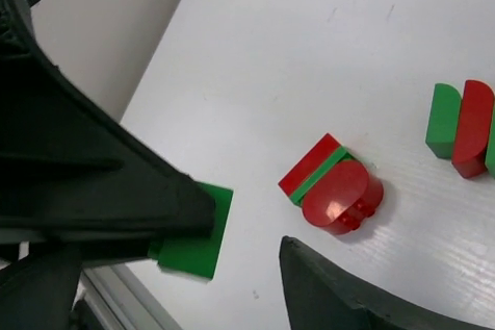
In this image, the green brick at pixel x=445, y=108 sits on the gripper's right.
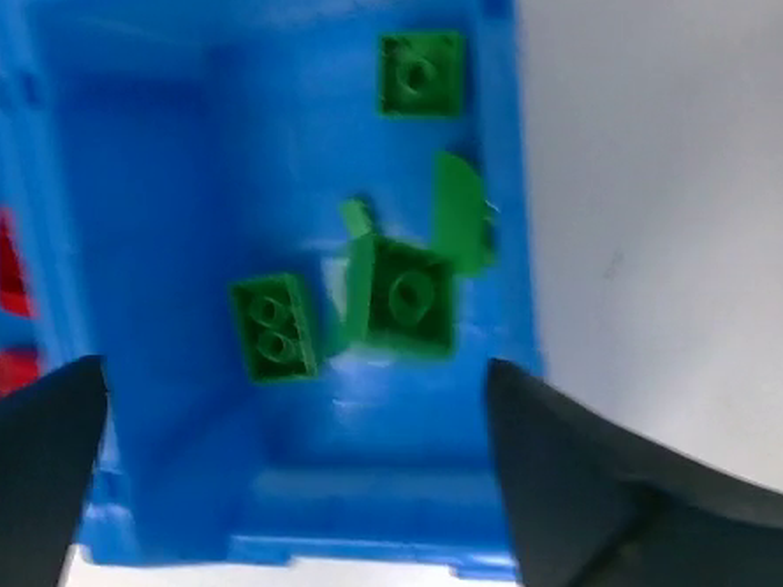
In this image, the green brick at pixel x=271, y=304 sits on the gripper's left.
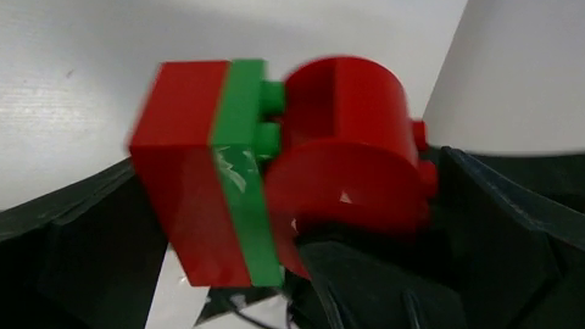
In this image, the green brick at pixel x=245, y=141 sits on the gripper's left.
